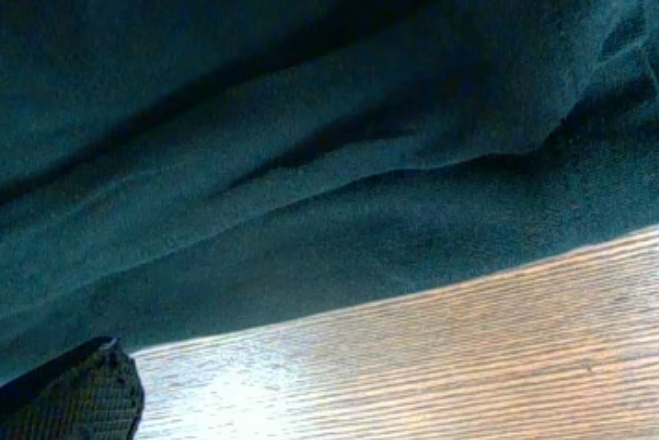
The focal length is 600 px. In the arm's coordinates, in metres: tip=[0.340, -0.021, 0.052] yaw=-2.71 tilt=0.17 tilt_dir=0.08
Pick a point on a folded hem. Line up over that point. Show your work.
Folded hem: at (567, 136)
Going straight down, the gripper lands at: (447, 217)
Gap right in the image ≈ 0.026 m
Gap up in the image ≈ 0.023 m
Image right, in the arm's axes = (cos(yaw), sin(yaw)) = (cos(-2.71), sin(-2.71)) = (-0.908, -0.418)
Image up, in the arm's axes = (-sin(yaw), cos(yaw)) = (0.418, -0.908)
Move = gap right · image right + gap up · image up = 0.026 · (-0.908, -0.418) + 0.023 · (0.418, -0.908) = (-0.014, -0.032) m
Goal = tip + move = (0.340, -0.021) + (-0.014, -0.032) = (0.326, -0.053) m
Length of the move = √((-0.014)² + (-0.032)²) = 0.035 m
Lined up before the move (within 0.02 m)? 0.035 ≥ 0.02, so no
